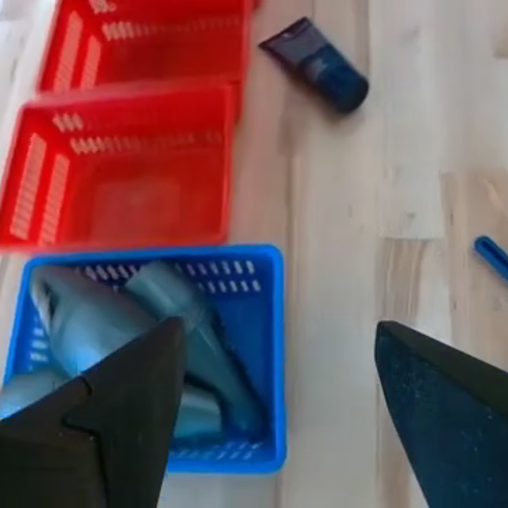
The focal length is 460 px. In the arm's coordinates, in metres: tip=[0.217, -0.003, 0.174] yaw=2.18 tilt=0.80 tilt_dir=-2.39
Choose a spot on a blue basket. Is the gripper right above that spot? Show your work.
Blue basket: at (257, 352)
Spot straight below the gripper: (303, 422)
Gap right in the picture: about -0.027 m
Gap up in the picture: about 0.042 m
Picture right, in the arm's axes = (cos(yaw), sin(yaw)) = (cos(2.18), sin(2.18)) = (-0.572, 0.820)
Picture up, in the arm's axes = (-sin(yaw), cos(yaw)) = (-0.820, -0.572)
Move = gap right * picture right + gap up * picture up = -0.027 * (-0.572, 0.820) + 0.042 * (-0.820, -0.572) = (-0.019, -0.046) m
New position = tip + move = (0.217, -0.003) + (-0.019, -0.046) = (0.198, -0.049) m
Length of the move = sqrt((-0.019)^2 + (-0.046)^2) = 0.050 m
Lined up (within 0.02 m)? 0.050 >= 0.02, so no
